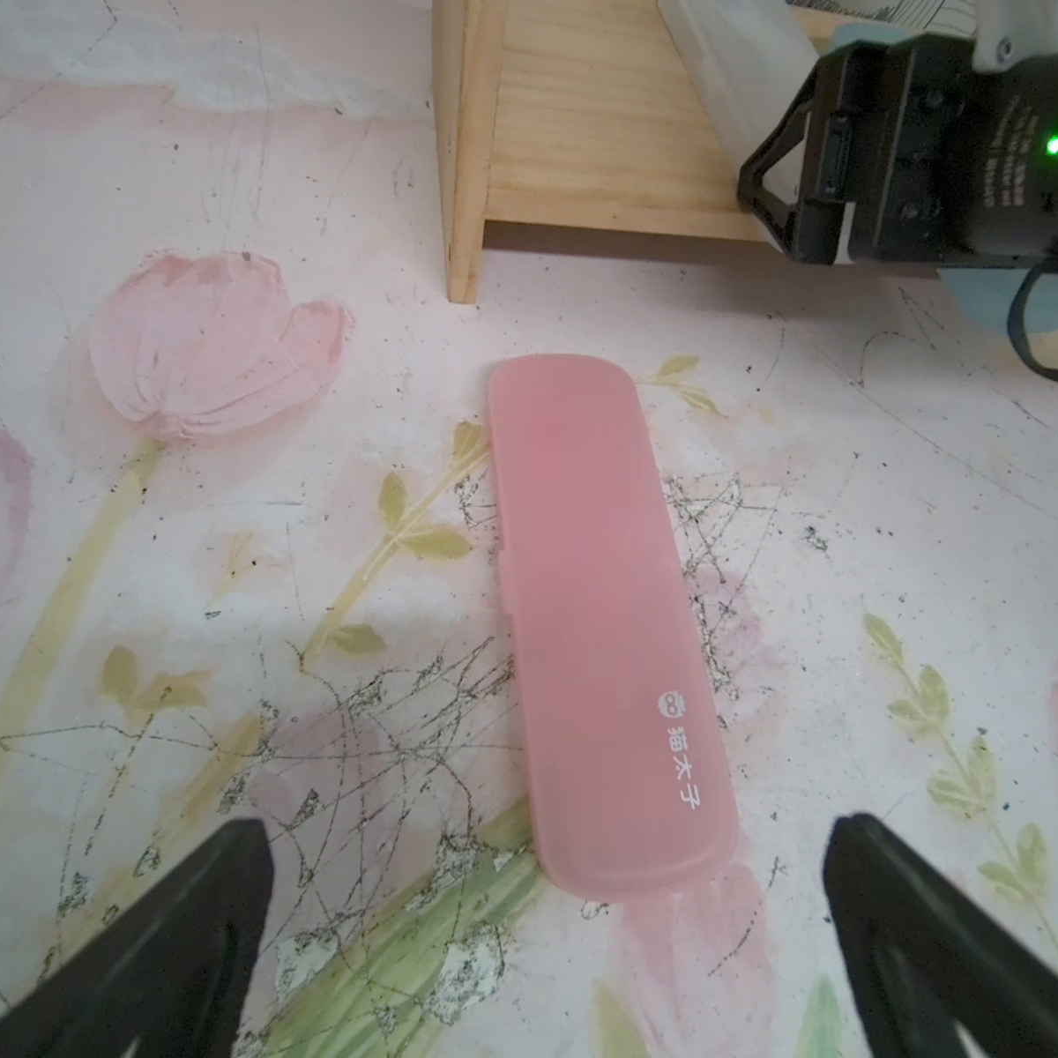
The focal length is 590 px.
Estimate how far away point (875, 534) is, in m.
0.303
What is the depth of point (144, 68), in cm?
35.0
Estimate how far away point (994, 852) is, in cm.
24.4
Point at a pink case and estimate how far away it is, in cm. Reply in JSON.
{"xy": [633, 802], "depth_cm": 20.8}
